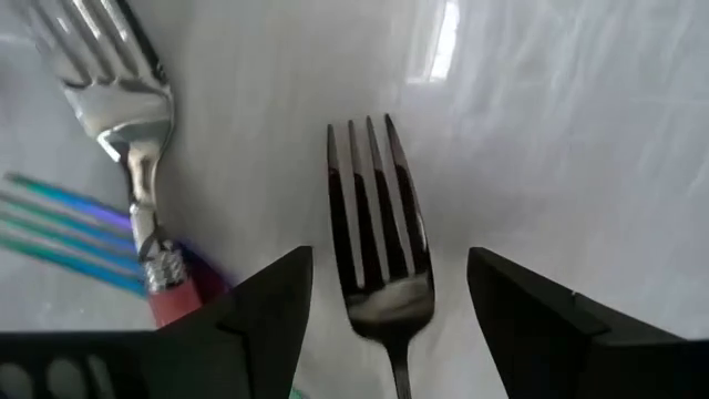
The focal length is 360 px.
(1) With col = int(2 * x / width), which index would the red-handled fork seen at <139, 166> get, column 1 or column 0?
Solution: column 0
(2) Which one, the dark fork seen at <388, 304> or the red-handled fork seen at <139, 166>, is not the rightmost of the two?
Solution: the red-handled fork
(3) When handing tools across in bottom-to-top image order, which of the dark fork seen at <388, 304> or the red-handled fork seen at <139, 166> passes over last?
Solution: the red-handled fork
